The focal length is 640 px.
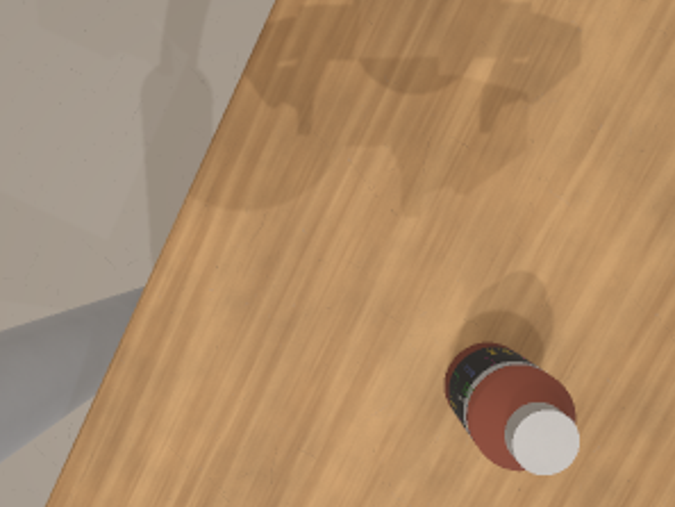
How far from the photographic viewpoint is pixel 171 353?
0.378 meters

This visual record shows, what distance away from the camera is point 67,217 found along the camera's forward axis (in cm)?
109.3

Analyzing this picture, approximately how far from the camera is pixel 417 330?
14.97 inches

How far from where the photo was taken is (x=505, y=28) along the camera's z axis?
0.375 metres

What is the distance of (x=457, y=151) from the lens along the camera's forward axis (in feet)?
1.237

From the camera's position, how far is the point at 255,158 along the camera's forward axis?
37.5cm

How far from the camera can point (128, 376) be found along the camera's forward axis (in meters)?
0.379
